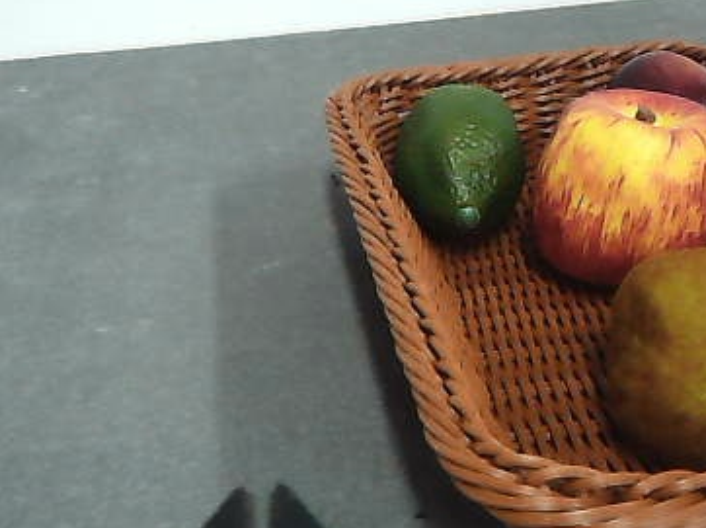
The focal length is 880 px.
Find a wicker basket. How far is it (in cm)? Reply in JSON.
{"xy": [541, 476], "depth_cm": 20.1}
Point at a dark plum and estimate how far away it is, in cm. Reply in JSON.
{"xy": [677, 75], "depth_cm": 36.9}
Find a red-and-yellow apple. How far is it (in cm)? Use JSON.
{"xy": [632, 182], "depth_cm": 30.9}
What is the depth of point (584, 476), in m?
0.20
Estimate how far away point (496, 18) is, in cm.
70.4
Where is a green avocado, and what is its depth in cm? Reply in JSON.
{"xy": [463, 156], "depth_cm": 36.0}
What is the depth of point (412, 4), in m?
0.71
